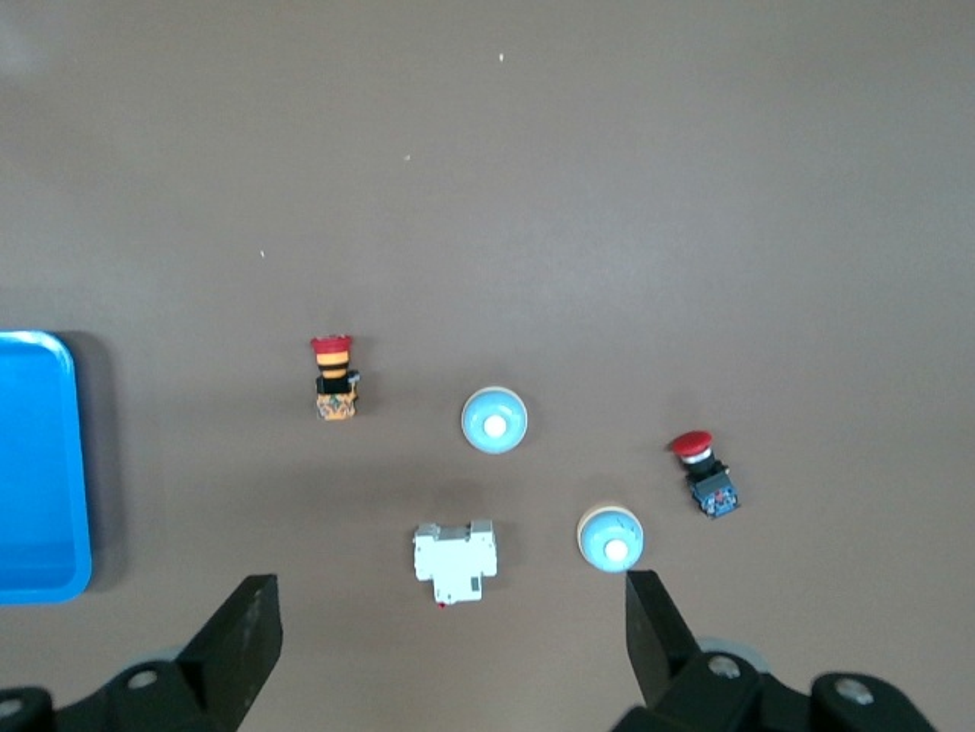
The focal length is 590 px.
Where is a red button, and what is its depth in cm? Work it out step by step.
Location: (692, 443)
Opposite edges: (673, 451), (710, 436)
Apparent span = √((710 − 673)² + (451 − 436)²) = 40 px
Real span ≈ 3.7 cm
Distance = focal length × real span / apparent span = 590 × 3.7 / 40 = 54.6 cm
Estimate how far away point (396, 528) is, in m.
0.59
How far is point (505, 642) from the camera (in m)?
0.60
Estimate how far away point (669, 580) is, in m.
0.59
